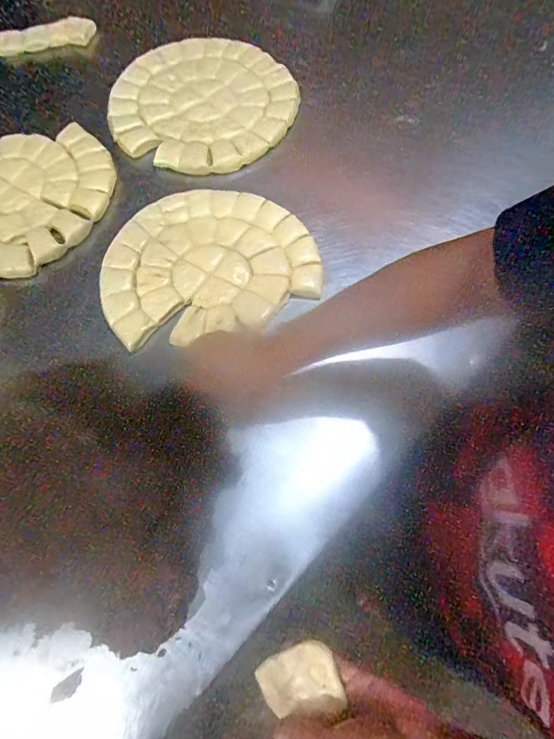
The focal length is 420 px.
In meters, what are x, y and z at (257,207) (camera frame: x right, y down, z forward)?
(-0.031, -0.263, 0.687)

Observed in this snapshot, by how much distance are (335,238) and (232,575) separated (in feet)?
1.77

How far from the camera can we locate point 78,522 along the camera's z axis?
498mm

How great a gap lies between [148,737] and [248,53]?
42.21 inches

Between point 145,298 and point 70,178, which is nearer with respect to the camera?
point 145,298

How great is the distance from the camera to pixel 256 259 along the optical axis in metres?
0.66

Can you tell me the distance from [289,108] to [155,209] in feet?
1.02

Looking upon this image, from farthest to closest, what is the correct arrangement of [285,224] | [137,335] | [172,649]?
1. [285,224]
2. [137,335]
3. [172,649]

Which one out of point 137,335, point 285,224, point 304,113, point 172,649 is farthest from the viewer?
point 304,113

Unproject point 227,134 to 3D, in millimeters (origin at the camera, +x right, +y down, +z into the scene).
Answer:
(-88, -416, 748)

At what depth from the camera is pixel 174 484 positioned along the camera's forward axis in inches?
21.25

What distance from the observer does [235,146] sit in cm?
73.9

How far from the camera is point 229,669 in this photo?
48.1cm

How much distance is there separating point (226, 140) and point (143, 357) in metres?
0.42

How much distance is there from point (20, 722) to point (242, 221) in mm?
701

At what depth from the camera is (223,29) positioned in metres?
0.85

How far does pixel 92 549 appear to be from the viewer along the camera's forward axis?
0.50 meters

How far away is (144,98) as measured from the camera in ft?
2.53

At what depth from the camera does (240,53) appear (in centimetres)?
81.2

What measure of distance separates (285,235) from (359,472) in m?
0.38

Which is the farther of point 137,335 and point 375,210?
point 375,210

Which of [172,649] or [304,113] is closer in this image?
[172,649]

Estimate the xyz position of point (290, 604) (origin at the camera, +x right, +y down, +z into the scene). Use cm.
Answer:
(1.6, 28.2, 50.6)
